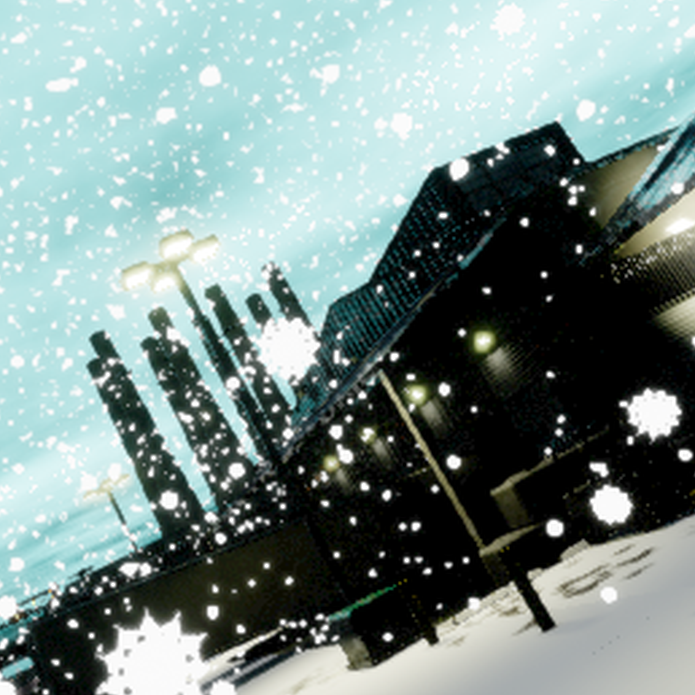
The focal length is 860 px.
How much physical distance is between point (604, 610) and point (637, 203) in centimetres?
1314

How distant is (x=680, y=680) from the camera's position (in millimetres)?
7794

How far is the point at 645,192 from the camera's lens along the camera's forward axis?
22569 mm

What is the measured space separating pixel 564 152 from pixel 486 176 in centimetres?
291

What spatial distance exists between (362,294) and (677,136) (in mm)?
11472

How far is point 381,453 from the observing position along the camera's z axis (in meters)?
35.7

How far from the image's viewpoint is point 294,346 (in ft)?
5.81

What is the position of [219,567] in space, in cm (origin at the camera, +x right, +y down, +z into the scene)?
(-402, 664, 2540)

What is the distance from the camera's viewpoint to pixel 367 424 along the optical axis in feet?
117

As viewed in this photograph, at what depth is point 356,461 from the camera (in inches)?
1494

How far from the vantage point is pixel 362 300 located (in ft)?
106

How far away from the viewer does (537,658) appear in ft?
35.8

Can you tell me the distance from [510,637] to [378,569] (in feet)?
47.4

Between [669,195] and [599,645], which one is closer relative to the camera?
[599,645]

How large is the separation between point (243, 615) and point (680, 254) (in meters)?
15.6

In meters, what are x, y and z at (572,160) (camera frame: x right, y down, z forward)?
(6.69, -5.79, 28.74)

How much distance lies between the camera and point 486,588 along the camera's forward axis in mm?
26029

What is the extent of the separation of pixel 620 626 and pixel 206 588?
16.7 m

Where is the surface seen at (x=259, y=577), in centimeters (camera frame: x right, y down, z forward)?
(-283, 699, 2568)
